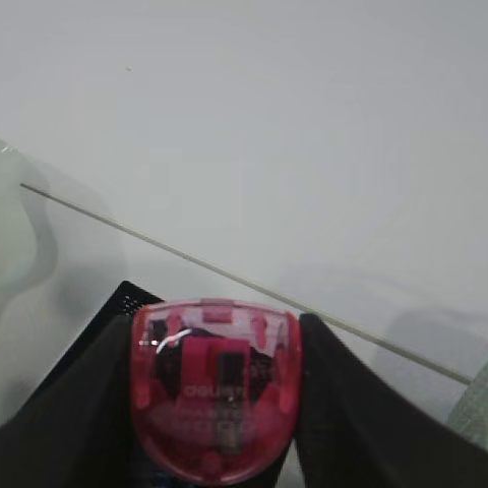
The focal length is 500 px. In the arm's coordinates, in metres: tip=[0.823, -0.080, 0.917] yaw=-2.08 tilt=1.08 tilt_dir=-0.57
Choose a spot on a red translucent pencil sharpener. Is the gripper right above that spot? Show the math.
Red translucent pencil sharpener: pixel (217, 404)
Going straight down, the gripper lands at: (211, 329)
Offset right in the image ~ 0.000 m
Offset up in the image ~ -0.020 m
Image right, in the arm's axes = (cos(yaw), sin(yaw)) = (cos(-2.08), sin(-2.08)) = (-0.487, -0.873)
Image up, in the arm's axes = (-sin(yaw), cos(yaw)) = (0.873, -0.487)
Move = offset right * image right + offset up * image up = 0.000 * (-0.487, -0.873) + (-0.020) * (0.873, -0.487) = (-0.017, 0.010) m
New position = tip + move = (0.823, -0.080) + (-0.017, 0.010) = (0.806, -0.070) m
Distance to move = sqrt((-0.017)**2 + 0.010**2) = 0.01972 m
Lined up (within 0.02 m)? 0.01972 < 0.02, so yes
